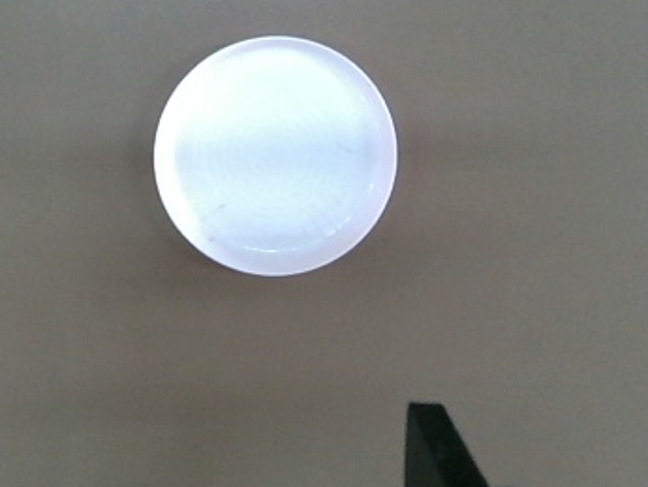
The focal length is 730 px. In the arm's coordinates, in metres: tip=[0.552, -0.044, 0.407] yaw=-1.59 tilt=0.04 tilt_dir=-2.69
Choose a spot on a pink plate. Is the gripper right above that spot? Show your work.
Pink plate: at (278, 155)
Going straight down, the gripper lands at: (217, 152)
Error right in the picture ~ 0.047 m
Error up in the picture ~ -0.003 m
Picture right, in the arm's axes = (cos(yaw), sin(yaw)) = (cos(-1.59), sin(-1.59)) = (-0.019, -1.000)
Picture up, in the arm's axes = (-sin(yaw), cos(yaw)) = (1.000, -0.019)
Move = error right * picture right + error up * picture up = 0.047 * (-0.019, -1.000) + (-0.003) * (1.000, -0.019) = (-0.004, -0.047) m
New position = tip + move = (0.552, -0.044) + (-0.004, -0.047) = (0.548, -0.091) m
Length of the move = sqrt((-0.004)**2 + (-0.047)**2) = 0.047 m
Lined up (within 0.02 m)? 0.047 >= 0.02, so no
